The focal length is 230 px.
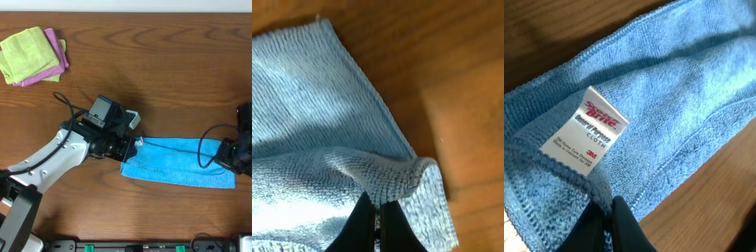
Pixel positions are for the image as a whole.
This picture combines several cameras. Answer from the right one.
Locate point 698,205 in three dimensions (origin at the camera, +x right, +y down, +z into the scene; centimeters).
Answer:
(6.7, 7.9, 23.4)

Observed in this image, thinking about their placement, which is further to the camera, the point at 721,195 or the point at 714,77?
the point at 721,195

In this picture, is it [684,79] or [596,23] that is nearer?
[596,23]

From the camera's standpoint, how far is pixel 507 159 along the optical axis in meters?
0.108

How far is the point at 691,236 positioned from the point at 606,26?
0.209 m

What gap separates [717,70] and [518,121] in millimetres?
157

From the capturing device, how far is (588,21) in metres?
0.137

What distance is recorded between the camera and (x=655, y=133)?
0.162 meters

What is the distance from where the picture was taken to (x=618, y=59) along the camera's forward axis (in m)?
0.147

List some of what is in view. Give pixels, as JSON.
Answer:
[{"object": "white tag", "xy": [586, 133]}]

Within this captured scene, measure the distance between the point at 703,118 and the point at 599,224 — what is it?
0.488ft

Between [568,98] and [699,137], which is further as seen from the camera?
[699,137]

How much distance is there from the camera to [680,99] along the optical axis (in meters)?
0.171

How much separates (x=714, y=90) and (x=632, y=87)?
0.086 m

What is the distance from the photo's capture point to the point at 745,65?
8.52 inches

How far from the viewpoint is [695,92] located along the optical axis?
7.04 inches

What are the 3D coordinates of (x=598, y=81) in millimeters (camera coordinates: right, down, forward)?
(-20, -27, 138)

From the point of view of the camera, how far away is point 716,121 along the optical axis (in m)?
0.209
